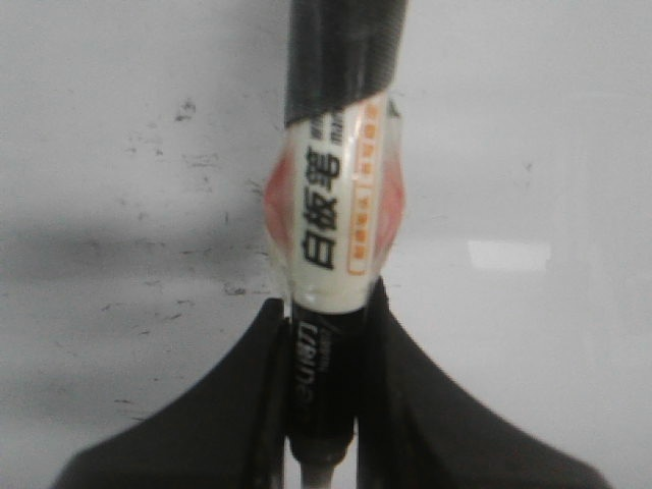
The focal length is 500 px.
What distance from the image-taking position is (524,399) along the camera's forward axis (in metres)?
0.214

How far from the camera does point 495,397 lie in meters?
0.213

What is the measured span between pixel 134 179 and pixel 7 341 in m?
0.095

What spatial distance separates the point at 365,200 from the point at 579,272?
119 millimetres

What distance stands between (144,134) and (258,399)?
9.8 centimetres

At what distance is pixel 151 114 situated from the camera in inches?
5.61

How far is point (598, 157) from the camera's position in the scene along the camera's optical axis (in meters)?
0.151

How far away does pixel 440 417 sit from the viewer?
7.2 cm

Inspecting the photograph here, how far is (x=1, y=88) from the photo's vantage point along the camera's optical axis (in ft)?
0.454

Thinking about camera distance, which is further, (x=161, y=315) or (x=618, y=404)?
(x=618, y=404)

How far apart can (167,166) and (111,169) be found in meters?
0.017

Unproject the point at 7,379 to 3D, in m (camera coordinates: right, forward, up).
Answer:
(-0.130, 0.205, -0.064)

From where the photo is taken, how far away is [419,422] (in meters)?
0.070

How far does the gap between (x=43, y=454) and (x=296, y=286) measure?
0.689 ft

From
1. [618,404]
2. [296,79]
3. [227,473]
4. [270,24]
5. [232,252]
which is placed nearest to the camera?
[227,473]

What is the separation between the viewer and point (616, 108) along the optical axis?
142mm

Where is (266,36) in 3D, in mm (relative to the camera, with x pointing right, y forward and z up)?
(-16, 130, 48)

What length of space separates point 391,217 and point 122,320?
12.7 centimetres

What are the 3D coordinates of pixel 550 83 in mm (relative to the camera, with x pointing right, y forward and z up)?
(61, 138, 38)

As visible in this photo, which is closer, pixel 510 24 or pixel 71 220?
pixel 510 24

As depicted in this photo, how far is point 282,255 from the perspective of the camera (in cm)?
10.0

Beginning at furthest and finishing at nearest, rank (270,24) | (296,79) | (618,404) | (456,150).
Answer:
(618,404) → (456,150) → (270,24) → (296,79)

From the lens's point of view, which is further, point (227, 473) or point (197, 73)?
point (197, 73)
